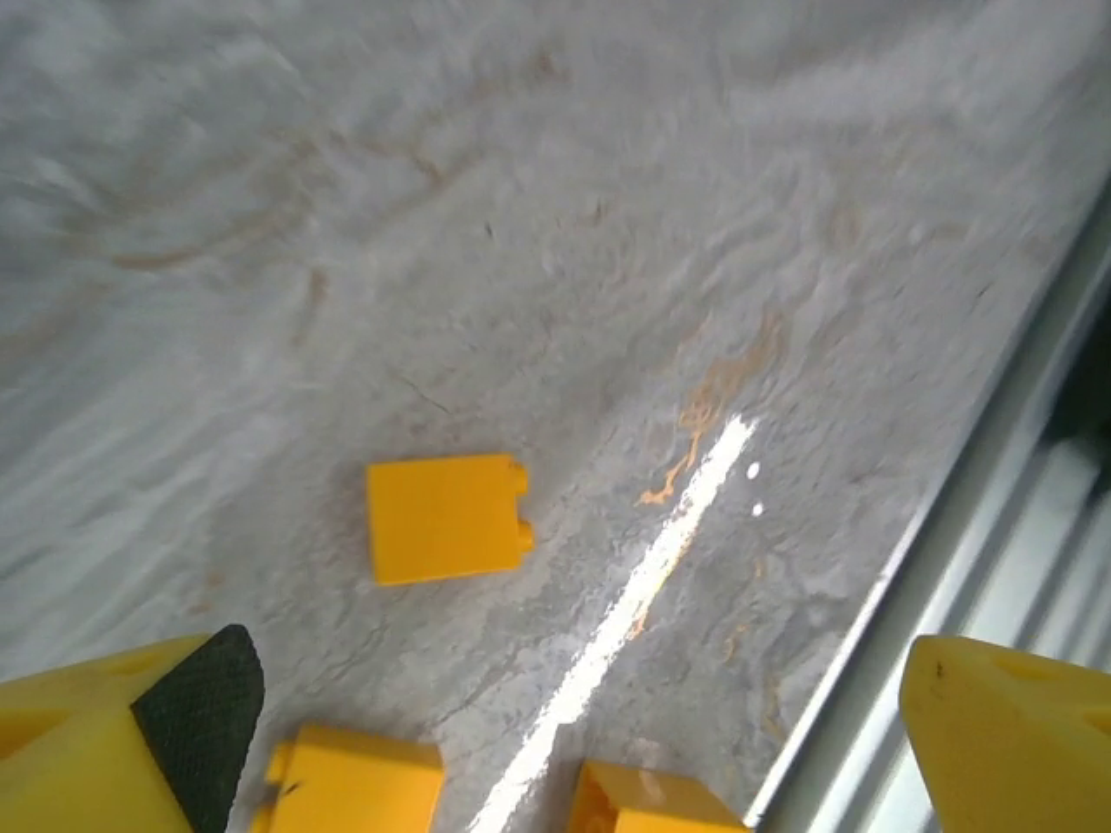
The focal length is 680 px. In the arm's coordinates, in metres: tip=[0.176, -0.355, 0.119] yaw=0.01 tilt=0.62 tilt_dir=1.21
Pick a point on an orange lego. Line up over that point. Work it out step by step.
Orange lego: pixel (447, 516)
Going straight down, the gripper lands at: (482, 584)
Offset right in the image ≈ -0.012 m
Offset up in the image ≈ 0.019 m
Image right, in the arm's axes = (cos(yaw), sin(yaw)) = (cos(0.01), sin(0.01)) = (1.000, 0.010)
Image up, in the arm's axes = (-sin(yaw), cos(yaw)) = (-0.010, 1.000)
Move = offset right × image right + offset up × image up = -0.012 × (1.000, 0.010) + 0.019 × (-0.010, 1.000) = (-0.012, 0.019) m
Goal = tip + move = (0.176, -0.355) + (-0.012, 0.019) = (0.164, -0.336) m
Distance to move = √((-0.012)² + 0.019²) = 0.022 m
Already lined up (within 0.02 m)? 0.022 ≥ 0.02, so no
